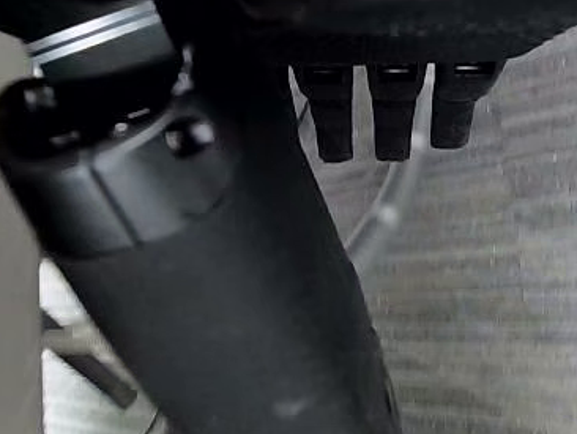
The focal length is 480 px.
* **pixel (x=201, y=398) depth (from camera) (centimetres):** 6.6
* **pixel (x=541, y=246) distance from viewpoint (centimetres):** 56.1
* **viewer distance to pixel (x=237, y=390) (centimetres):** 6.6
* **pixel (x=256, y=30) depth (centimetres):** 6.1
* **estimated depth of pixel (x=234, y=382) (centimetres):** 6.5
